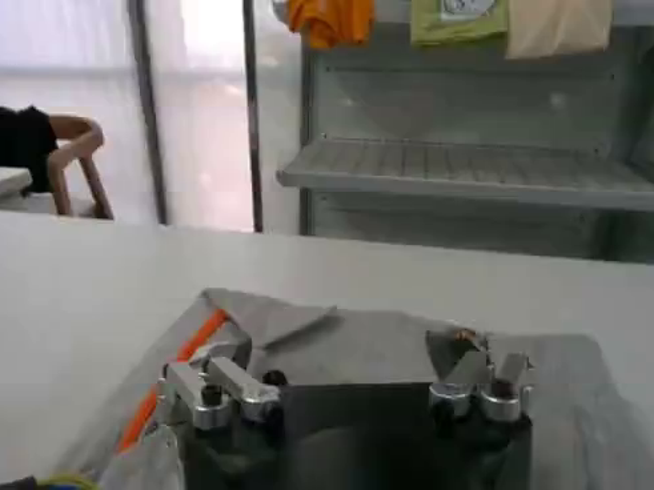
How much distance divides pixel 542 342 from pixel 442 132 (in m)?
1.11

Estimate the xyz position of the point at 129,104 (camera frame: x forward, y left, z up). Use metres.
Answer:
(1.789, 0.796, 0.566)

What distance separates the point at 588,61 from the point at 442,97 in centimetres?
39.4

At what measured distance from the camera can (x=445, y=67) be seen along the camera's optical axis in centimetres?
127.8

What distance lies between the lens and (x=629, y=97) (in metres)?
1.20

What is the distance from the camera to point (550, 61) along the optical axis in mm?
1219

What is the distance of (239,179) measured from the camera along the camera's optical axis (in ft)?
5.88

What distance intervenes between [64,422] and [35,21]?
6.670 ft

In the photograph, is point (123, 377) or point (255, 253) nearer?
point (123, 377)

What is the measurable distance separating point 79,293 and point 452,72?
1.19 m

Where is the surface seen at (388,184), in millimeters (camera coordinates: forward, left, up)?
(1041, -144, 142)

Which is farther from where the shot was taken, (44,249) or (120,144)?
(120,144)

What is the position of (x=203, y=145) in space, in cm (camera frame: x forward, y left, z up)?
(177.4, 49.5, 39.6)

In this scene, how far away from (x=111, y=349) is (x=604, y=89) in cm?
138.4

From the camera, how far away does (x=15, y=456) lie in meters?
0.24

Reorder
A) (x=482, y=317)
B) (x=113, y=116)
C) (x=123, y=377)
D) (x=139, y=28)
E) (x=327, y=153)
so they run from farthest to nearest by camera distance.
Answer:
(x=113, y=116), (x=139, y=28), (x=327, y=153), (x=482, y=317), (x=123, y=377)

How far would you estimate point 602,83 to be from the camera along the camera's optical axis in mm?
1212

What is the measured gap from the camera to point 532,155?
4.068ft

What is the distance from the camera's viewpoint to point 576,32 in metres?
0.86

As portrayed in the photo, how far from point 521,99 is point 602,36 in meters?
0.42

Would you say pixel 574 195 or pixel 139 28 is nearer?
pixel 574 195

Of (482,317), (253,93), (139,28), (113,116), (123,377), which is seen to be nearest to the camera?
(123,377)

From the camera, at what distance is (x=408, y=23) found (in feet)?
3.03
